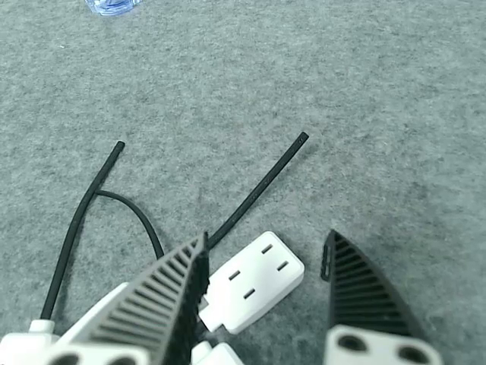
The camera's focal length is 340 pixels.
How wide does the slotted socket measure? Tell me briefly. roughly 0.033m
From the camera, how far is the slotted socket? Tell me briefly. The camera is 0.172m from the slotted socket.
how long is the slotted socket actually, not in the image
Tell me briefly. Probably 0.057m.
